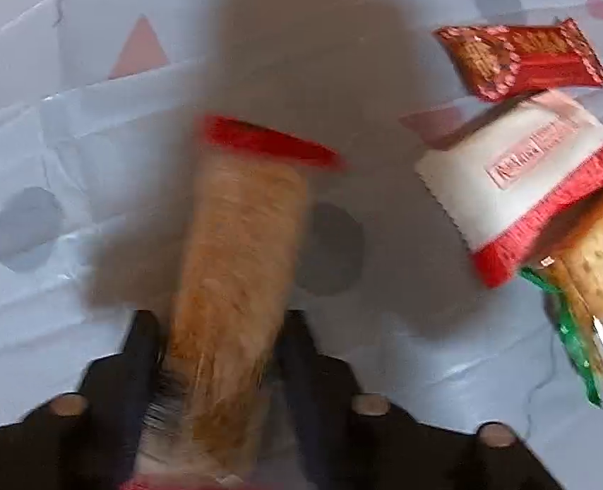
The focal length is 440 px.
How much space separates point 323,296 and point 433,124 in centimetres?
7.0

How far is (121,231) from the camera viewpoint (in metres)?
0.129

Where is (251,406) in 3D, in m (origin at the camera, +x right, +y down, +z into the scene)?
(-0.011, 0.038, 0.098)

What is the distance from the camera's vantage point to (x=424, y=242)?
0.135 metres

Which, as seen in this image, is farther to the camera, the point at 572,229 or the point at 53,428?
the point at 572,229

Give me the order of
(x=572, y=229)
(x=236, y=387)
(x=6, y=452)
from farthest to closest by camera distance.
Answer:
(x=572, y=229) → (x=236, y=387) → (x=6, y=452)

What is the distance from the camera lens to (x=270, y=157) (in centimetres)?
12.0

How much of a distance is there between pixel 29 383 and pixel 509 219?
0.162 m

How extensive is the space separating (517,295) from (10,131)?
0.193m

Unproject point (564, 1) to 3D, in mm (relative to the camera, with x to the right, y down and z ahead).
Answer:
(142, -116, 166)

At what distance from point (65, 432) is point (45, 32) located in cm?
16.9

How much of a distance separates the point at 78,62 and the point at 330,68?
0.099 metres

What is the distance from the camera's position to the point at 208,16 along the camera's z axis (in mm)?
152

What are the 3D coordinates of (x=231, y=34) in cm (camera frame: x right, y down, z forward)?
(-2.4, -8.0, 15.0)

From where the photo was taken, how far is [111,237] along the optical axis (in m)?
0.129

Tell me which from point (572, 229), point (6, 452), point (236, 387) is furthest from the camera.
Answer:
point (572, 229)

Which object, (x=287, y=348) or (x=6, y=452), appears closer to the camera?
(x=6, y=452)

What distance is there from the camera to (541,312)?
129mm

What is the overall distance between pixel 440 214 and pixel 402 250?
0.71 inches

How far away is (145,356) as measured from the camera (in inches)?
3.54

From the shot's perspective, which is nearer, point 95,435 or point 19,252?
point 95,435

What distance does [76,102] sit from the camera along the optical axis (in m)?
0.140

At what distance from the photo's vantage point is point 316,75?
14.7cm
